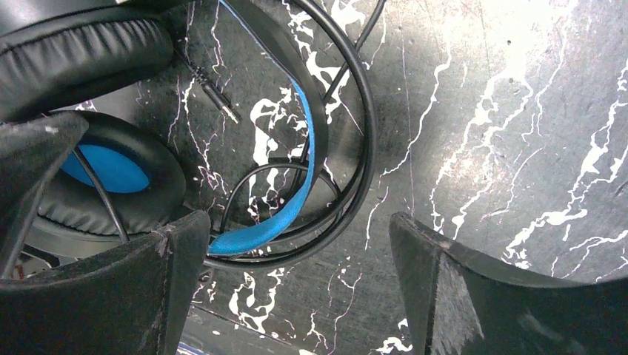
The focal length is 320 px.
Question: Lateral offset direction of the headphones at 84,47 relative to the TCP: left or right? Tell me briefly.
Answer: Relative to the end effector, the headphones at 84,47 falls on the left.

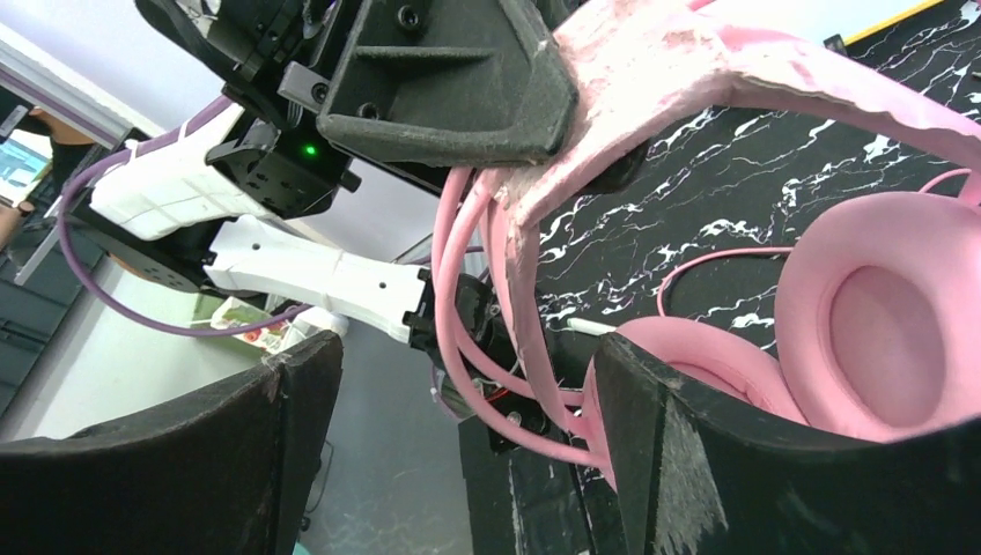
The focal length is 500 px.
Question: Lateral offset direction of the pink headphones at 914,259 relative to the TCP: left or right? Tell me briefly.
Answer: Relative to the end effector, the pink headphones at 914,259 falls on the right.

